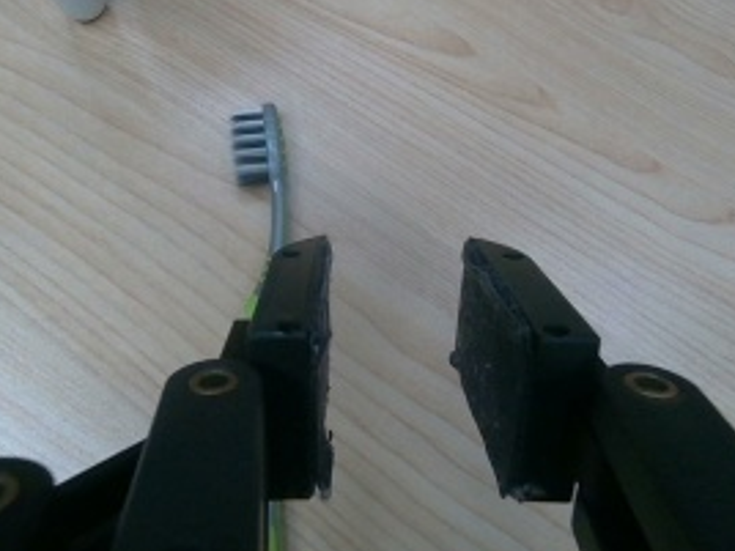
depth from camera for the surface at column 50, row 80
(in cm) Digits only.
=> 21
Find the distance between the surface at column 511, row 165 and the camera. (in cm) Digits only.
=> 22
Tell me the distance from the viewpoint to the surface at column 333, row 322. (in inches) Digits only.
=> 8
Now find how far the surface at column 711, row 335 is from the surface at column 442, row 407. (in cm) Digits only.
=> 10
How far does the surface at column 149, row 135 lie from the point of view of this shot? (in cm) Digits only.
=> 21
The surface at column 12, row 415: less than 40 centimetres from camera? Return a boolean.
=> true
